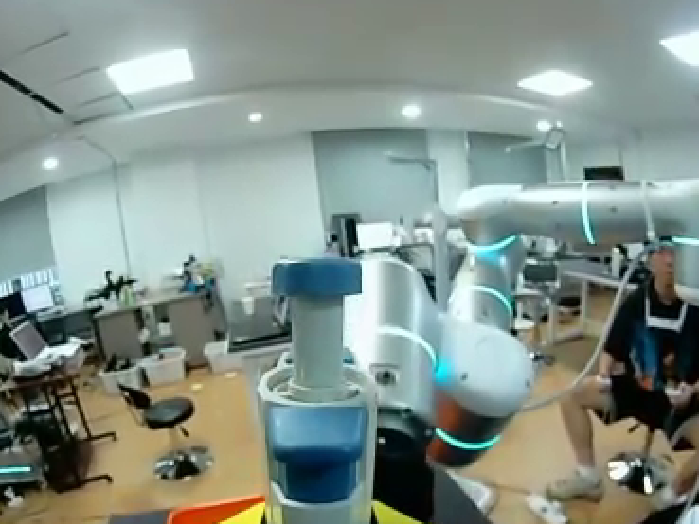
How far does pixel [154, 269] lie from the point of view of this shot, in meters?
about 4.661 m
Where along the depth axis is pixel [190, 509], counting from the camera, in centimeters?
about 50.1 cm
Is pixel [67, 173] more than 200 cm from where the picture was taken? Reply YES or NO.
YES
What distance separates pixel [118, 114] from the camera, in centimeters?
about 311.1 cm
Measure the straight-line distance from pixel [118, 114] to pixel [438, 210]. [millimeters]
about 2923 mm
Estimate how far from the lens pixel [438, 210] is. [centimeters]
about 231.3 cm
